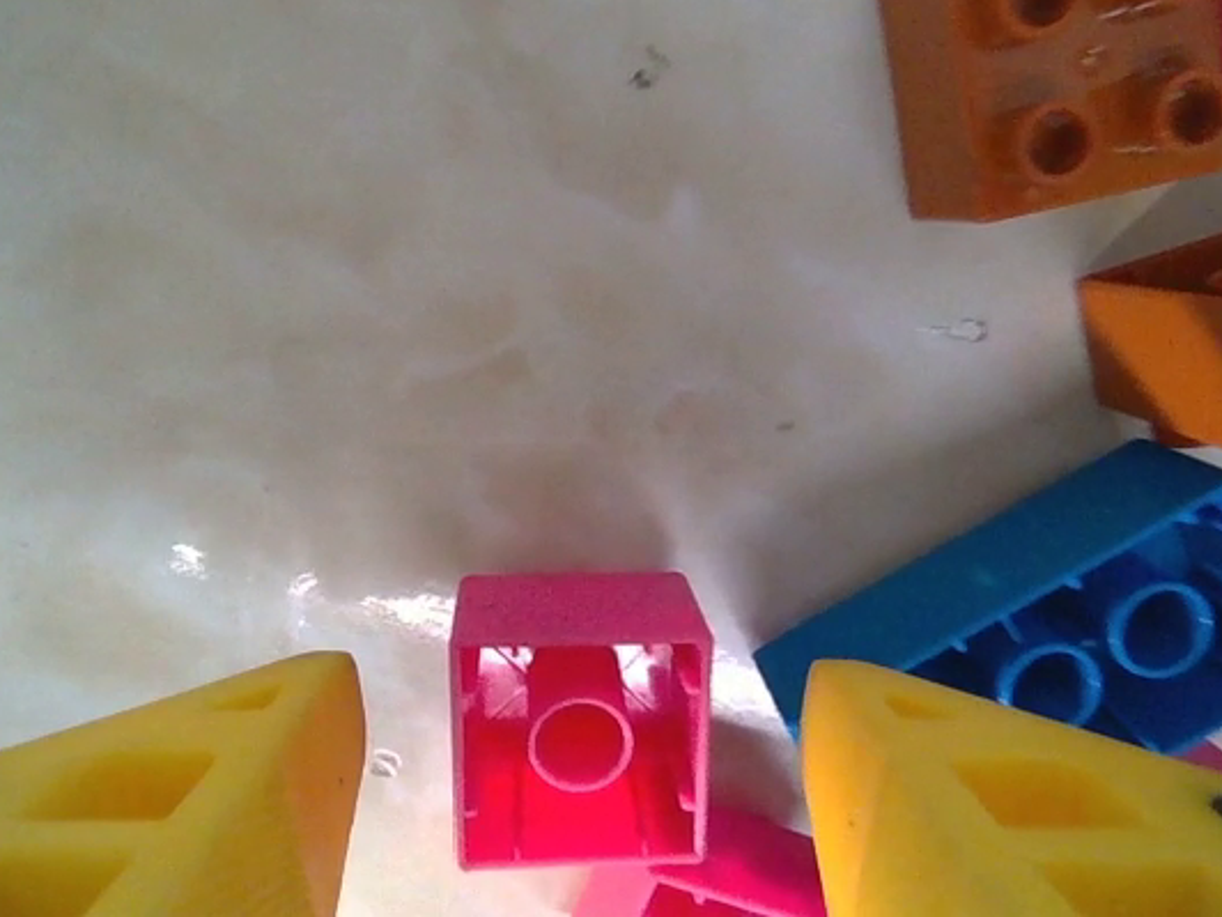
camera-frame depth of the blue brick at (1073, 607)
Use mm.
119 millimetres.
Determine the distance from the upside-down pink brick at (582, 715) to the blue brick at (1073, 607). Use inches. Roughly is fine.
3 inches.
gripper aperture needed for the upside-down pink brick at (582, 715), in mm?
31 millimetres.
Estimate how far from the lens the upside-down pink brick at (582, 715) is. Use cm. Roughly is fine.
12 centimetres.
